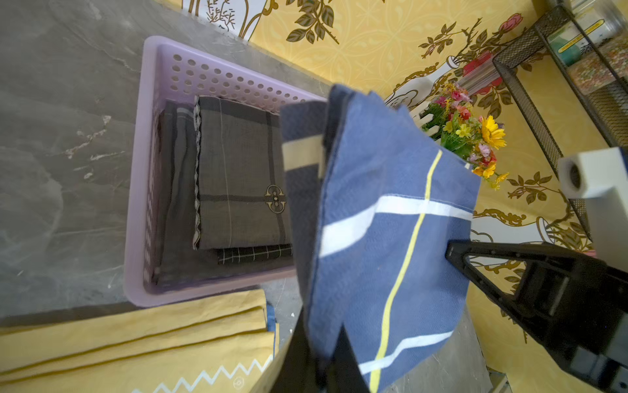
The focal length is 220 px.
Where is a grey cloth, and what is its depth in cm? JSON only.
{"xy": [243, 212], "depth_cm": 26.3}
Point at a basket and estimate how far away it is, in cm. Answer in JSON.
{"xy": [182, 72], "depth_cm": 27.4}
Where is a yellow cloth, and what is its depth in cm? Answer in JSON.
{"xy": [203, 344], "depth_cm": 22.5}
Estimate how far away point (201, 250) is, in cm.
24.8
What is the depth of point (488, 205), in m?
0.63
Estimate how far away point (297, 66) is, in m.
0.52
